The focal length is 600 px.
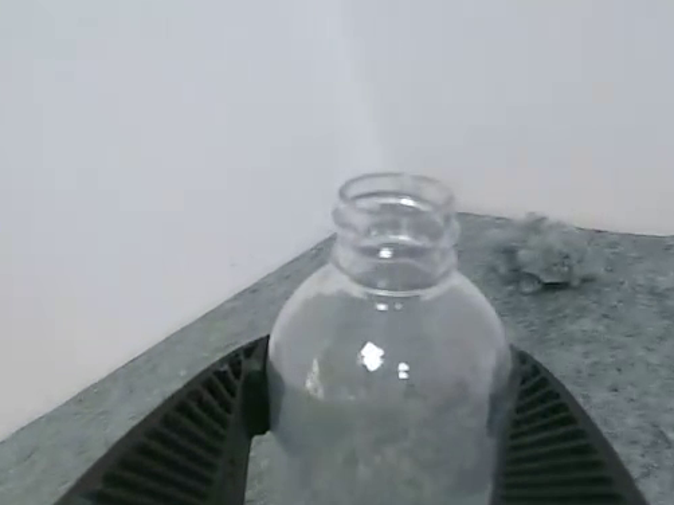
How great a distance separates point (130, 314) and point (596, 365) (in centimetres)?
35.3

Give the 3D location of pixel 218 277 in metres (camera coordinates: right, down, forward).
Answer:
(-0.106, 0.022, 0.543)

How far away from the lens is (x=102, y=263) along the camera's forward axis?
1.568 feet

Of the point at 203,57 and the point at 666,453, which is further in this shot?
the point at 203,57

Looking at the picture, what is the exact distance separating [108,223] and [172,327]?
0.107 metres

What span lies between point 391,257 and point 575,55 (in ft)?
1.268

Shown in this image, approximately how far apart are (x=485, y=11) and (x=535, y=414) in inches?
17.03

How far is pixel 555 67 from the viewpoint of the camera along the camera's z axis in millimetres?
446

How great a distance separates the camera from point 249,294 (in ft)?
1.816

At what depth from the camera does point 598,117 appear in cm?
44.1

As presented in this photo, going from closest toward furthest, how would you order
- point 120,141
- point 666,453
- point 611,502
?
point 611,502
point 666,453
point 120,141

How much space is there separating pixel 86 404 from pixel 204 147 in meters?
0.223

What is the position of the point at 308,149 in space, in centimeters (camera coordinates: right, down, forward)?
(-2.8, -9.9, 57.7)

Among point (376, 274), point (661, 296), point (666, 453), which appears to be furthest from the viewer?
point (661, 296)

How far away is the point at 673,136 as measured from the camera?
0.404 metres

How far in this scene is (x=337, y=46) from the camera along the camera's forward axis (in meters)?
0.577

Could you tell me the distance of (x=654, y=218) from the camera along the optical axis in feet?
1.464

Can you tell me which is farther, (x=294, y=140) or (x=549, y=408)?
(x=294, y=140)

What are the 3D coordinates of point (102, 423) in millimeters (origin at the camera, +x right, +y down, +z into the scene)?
(-167, 122, 442)

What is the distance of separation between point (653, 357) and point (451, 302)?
271mm

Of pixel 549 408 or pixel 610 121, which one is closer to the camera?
pixel 549 408

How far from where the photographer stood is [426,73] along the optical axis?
0.541 meters

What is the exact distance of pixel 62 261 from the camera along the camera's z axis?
0.459 meters
